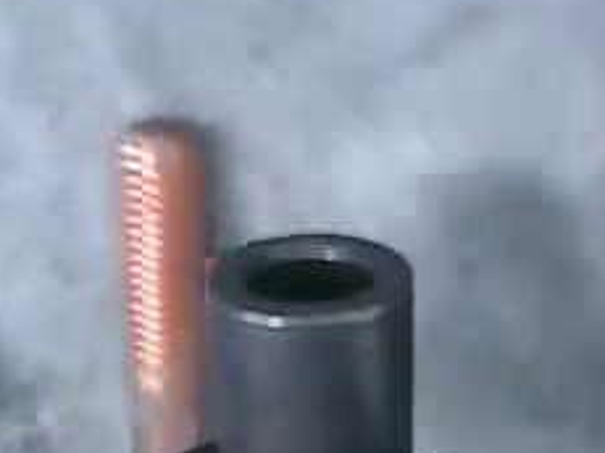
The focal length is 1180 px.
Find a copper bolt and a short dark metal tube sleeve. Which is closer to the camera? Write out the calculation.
Copper bolt: pixel (159, 156), depth ≈ 13.4 cm
Short dark metal tube sleeve: pixel (311, 312), depth ≈ 10.1 cm
Depths: 10.1 < 13.4
Answer: short dark metal tube sleeve
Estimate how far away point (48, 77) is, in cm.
13.4
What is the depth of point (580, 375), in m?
0.149
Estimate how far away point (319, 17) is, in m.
0.129
